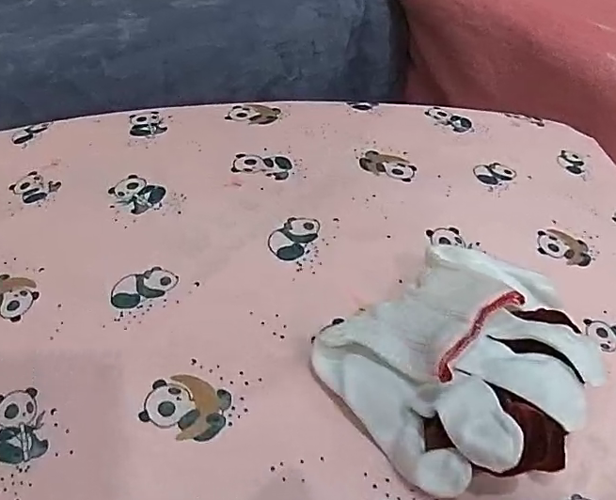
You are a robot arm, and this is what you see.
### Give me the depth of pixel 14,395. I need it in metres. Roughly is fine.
Close to 0.22 metres.

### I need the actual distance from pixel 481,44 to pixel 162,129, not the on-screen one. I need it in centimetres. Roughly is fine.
About 36 centimetres, straight-line.

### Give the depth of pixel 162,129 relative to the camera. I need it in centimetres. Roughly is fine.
36 centimetres, roughly.

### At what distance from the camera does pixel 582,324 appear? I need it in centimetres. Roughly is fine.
About 27 centimetres.

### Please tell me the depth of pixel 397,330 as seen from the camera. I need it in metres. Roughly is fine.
The depth is 0.23 metres.

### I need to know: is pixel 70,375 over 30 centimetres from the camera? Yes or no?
no

